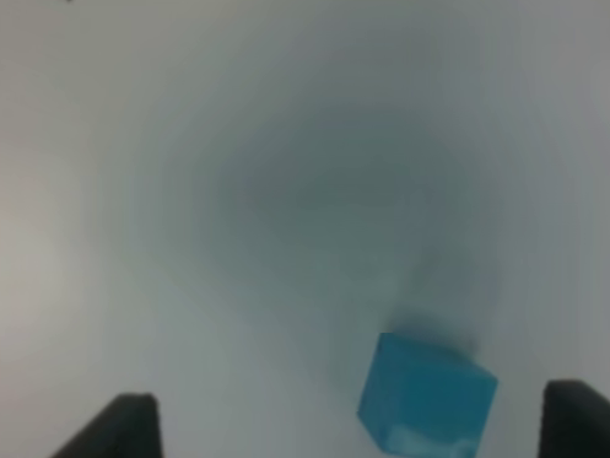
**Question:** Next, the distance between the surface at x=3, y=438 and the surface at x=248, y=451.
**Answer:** ~3.8 in

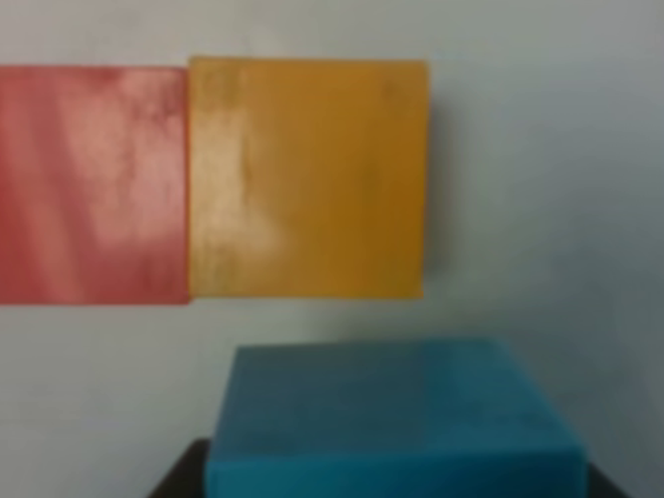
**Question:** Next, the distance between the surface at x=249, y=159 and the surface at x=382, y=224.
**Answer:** ~1.0 in

